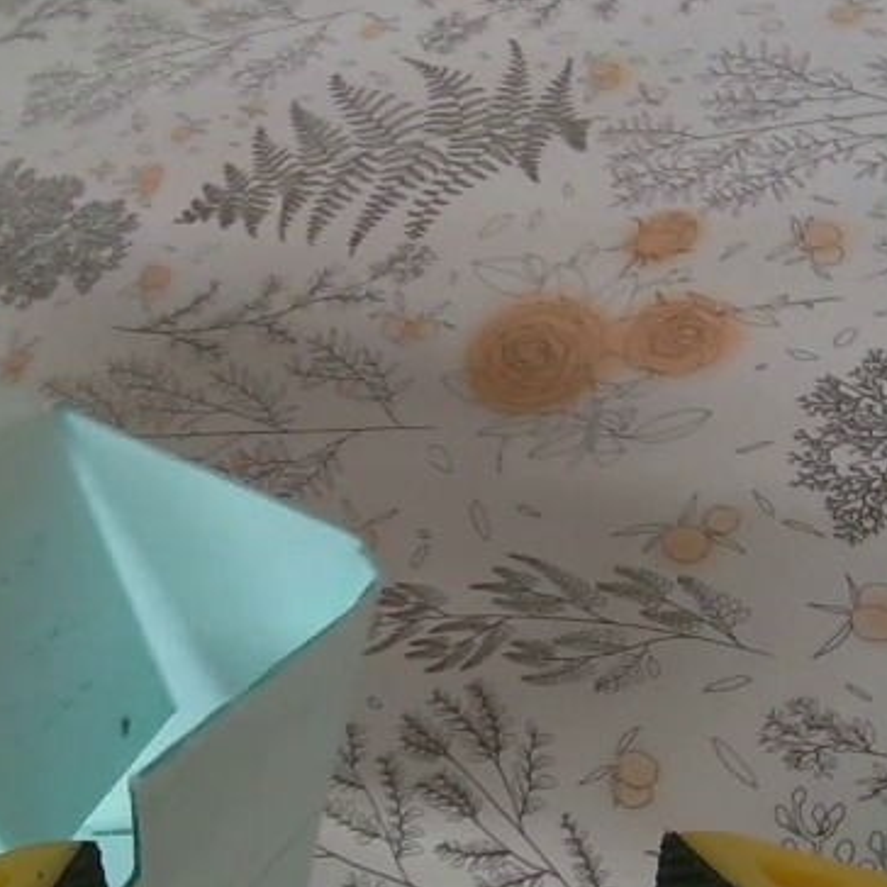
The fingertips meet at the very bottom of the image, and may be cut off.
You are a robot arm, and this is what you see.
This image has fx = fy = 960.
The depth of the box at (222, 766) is 107 millimetres.
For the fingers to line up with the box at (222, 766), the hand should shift 18 millimetres to the left.
